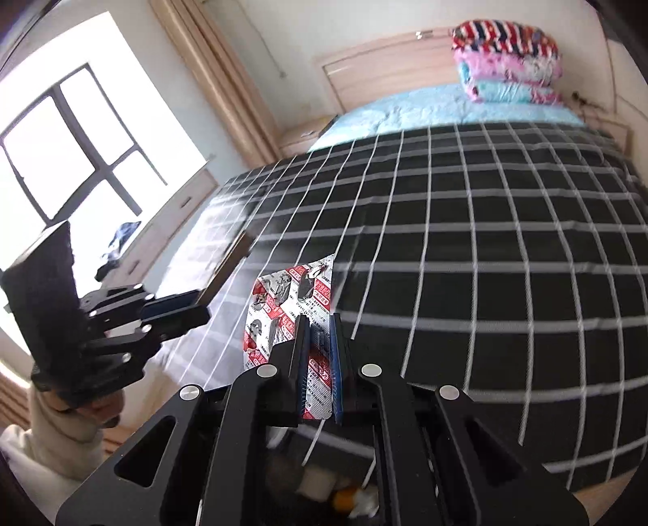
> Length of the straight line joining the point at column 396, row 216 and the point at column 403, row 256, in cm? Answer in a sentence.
Taking depth into account, the point at column 396, row 216 and the point at column 403, row 256 are 5.8 centimetres apart.
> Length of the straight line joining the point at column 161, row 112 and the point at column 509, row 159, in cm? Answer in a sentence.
Taking depth into account, the point at column 161, row 112 and the point at column 509, row 159 are 194.1 centimetres apart.
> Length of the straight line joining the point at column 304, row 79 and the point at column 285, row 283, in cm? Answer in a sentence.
Taking depth into account, the point at column 304, row 79 and the point at column 285, row 283 are 211.7 centimetres apart.
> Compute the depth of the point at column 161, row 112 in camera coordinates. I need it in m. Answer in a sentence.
The z-distance from the camera to the point at column 161, row 112 is 1.230 metres.
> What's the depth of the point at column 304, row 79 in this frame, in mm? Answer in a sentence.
The point at column 304, row 79 is at a depth of 1614 millimetres.
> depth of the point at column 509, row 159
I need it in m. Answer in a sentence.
From the lens, the point at column 509, row 159 is about 0.227 metres away.
